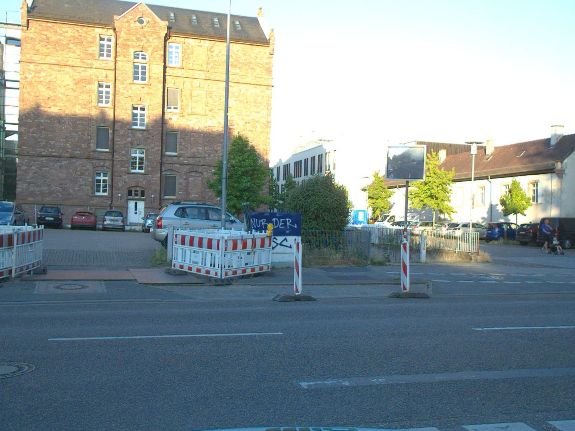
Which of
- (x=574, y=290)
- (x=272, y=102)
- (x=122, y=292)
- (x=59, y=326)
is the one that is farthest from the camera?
(x=272, y=102)

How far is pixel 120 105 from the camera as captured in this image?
5129 centimetres

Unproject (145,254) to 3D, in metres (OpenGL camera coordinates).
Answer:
(-4.54, -1.20, -18.53)

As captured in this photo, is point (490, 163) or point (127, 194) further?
point (490, 163)

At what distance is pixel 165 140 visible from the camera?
53012mm

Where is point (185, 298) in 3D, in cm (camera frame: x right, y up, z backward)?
(-200, -155, -1131)

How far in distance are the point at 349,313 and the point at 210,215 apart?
12105mm

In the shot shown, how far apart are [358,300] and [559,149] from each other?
1704 inches

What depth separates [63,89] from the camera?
50.5m

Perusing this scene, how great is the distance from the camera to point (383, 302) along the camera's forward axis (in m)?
11.2

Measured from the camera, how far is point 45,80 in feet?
165

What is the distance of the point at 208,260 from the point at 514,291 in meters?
7.28

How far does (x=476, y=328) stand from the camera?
8.22 m

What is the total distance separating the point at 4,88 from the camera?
53507 millimetres

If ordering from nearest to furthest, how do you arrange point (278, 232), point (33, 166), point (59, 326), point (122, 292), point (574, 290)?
point (59, 326)
point (122, 292)
point (574, 290)
point (278, 232)
point (33, 166)

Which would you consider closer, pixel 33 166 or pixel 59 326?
pixel 59 326

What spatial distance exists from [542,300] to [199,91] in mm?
45806

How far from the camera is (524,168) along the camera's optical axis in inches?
1954

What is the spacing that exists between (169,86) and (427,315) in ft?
155

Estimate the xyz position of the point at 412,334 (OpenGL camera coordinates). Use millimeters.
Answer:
(1648, -1498, -7672)

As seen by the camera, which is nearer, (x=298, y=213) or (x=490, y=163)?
(x=298, y=213)

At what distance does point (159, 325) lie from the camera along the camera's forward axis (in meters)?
8.00

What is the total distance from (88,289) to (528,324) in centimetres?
810
